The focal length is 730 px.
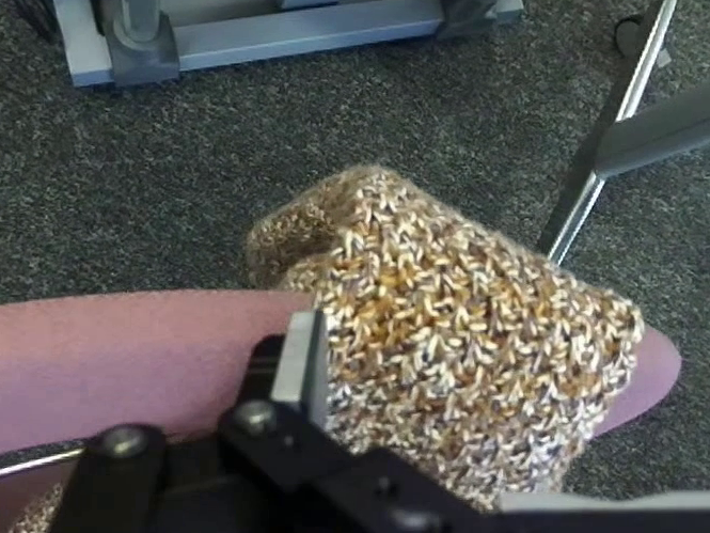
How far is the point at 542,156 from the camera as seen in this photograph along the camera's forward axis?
108.2 centimetres

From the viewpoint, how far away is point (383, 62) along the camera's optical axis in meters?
1.027

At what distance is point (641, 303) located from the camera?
1105mm

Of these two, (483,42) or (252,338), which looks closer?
(252,338)

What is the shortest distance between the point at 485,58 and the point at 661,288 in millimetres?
446

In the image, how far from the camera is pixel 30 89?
35.57 inches

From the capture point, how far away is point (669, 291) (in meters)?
1.120

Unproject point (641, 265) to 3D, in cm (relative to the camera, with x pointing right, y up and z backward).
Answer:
(44.0, 0.2, -111.1)

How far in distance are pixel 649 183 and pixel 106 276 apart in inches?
31.95

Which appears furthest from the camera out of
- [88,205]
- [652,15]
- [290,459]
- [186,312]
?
[652,15]

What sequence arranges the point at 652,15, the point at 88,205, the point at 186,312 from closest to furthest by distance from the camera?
the point at 186,312 → the point at 88,205 → the point at 652,15

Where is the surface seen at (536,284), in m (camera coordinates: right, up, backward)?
(0.050, -0.005, -0.199)

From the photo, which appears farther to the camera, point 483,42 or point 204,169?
point 483,42

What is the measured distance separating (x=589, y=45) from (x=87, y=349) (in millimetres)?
1099

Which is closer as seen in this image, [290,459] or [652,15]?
[290,459]

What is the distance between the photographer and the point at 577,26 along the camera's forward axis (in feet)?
3.670

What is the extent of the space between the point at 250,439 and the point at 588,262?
1045 mm

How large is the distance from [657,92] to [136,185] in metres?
0.809

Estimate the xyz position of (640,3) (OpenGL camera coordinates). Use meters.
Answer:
(0.461, 0.424, -1.154)

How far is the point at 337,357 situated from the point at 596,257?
3.220 ft

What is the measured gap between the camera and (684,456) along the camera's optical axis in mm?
1101

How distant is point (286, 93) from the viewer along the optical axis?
3.236ft

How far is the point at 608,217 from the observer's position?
1104 mm
